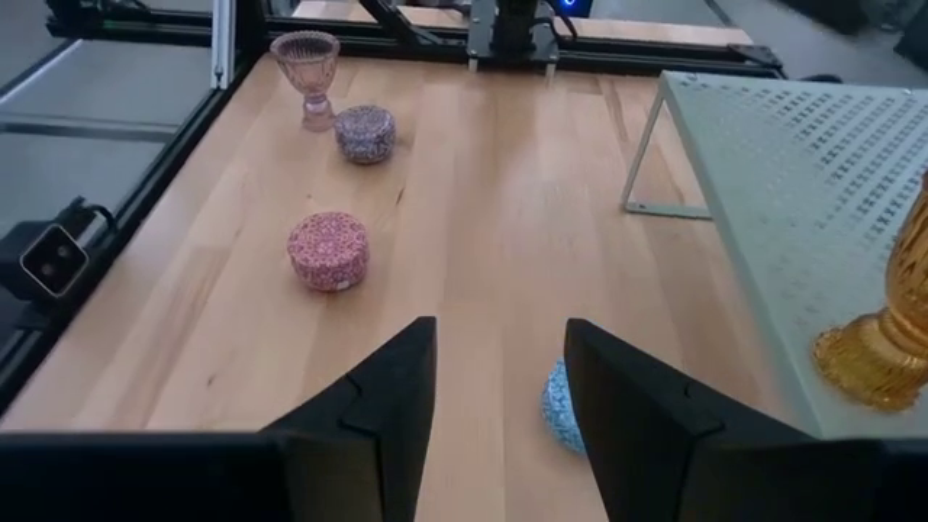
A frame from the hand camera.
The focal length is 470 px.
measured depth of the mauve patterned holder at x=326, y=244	0.37 metres.
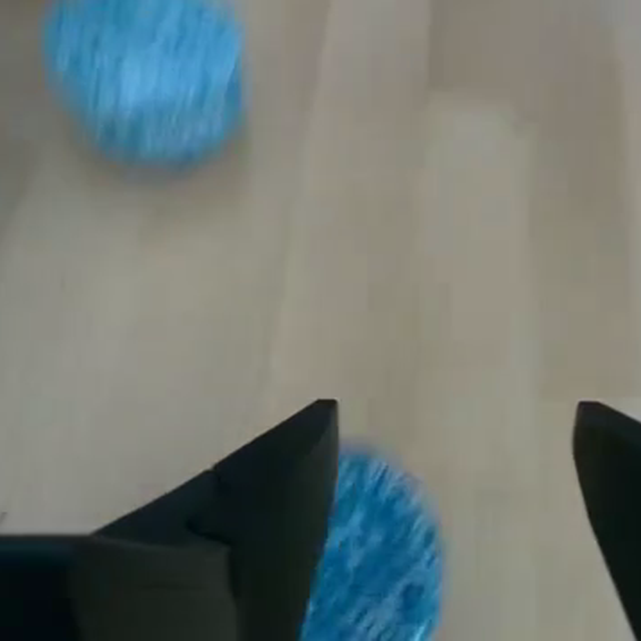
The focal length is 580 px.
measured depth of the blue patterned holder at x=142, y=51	0.19 metres.
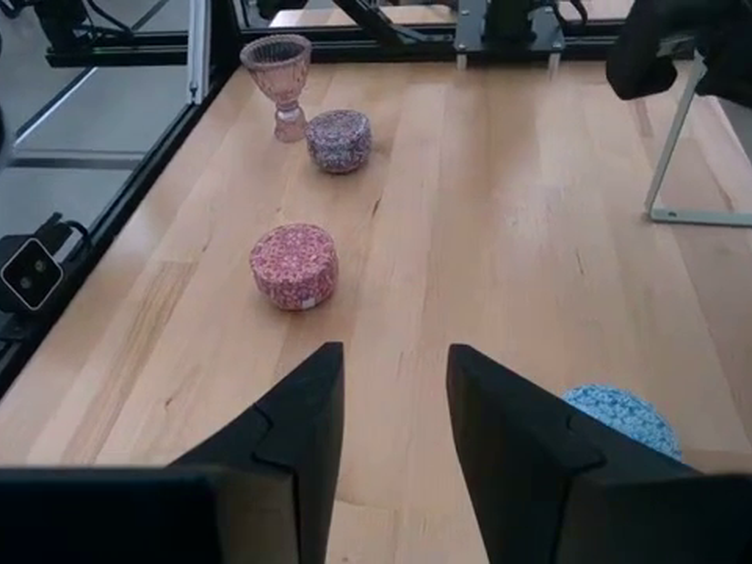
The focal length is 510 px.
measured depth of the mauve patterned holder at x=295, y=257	0.36 metres.
